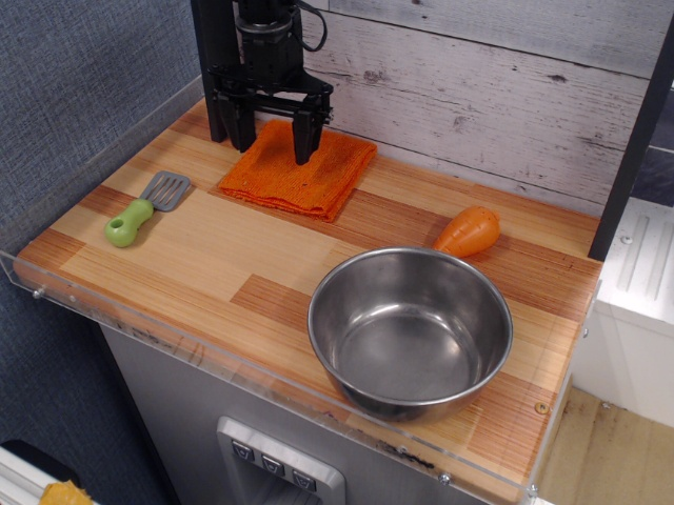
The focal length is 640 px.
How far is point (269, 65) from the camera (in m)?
0.47
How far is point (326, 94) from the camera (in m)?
0.47
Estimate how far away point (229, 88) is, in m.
0.50
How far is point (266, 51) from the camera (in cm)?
45.8
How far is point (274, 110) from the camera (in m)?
0.50
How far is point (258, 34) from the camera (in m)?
0.44
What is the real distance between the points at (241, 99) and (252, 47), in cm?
5.3
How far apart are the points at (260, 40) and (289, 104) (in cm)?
5.6
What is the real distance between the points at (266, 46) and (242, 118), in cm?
7.9
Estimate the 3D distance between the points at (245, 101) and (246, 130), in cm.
3.3
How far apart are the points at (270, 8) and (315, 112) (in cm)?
8.2
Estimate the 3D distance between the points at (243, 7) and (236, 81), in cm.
6.3
